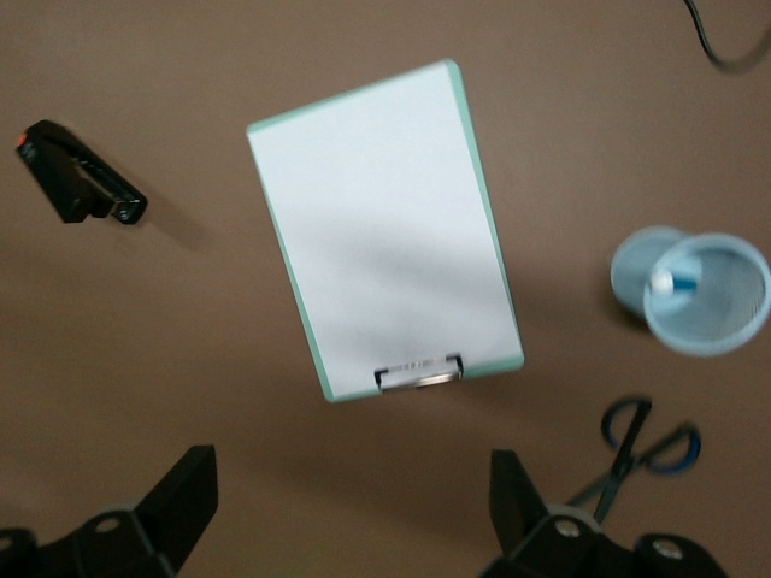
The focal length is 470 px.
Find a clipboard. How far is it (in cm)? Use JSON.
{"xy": [370, 169], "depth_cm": 46.9}
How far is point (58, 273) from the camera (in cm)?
55.5
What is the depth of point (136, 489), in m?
0.599
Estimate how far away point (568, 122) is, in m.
0.433
